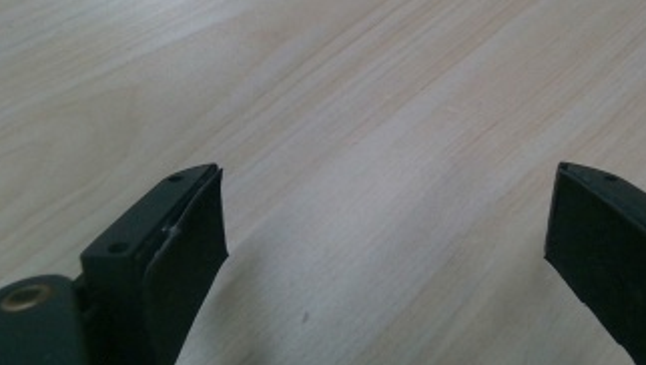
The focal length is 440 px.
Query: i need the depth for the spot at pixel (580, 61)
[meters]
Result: Roughly 0.152 m
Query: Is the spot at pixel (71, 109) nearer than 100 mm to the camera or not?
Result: No
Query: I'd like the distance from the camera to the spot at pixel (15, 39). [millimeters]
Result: Roughly 154 mm
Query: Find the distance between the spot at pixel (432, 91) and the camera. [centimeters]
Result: Roughly 14.7 cm
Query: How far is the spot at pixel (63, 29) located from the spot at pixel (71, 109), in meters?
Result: Roughly 0.036 m
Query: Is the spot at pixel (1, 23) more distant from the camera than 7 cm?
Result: Yes
